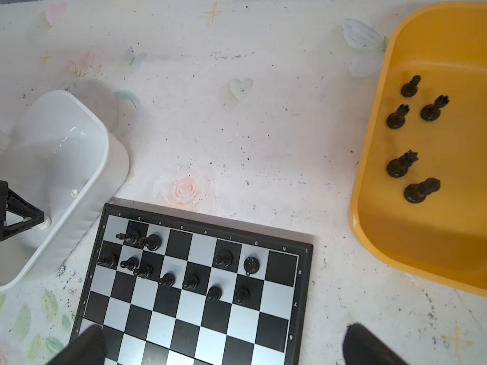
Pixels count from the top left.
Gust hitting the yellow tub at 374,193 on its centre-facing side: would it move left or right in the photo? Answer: right
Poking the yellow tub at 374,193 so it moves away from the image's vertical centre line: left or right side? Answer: left
